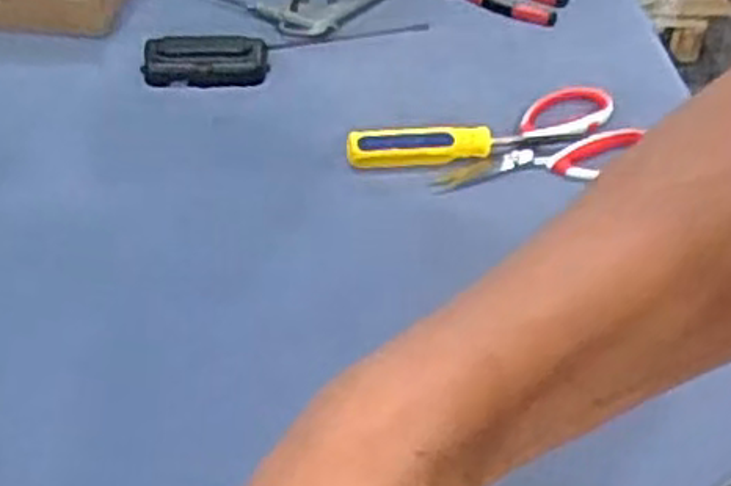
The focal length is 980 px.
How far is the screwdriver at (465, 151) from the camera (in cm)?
78.4
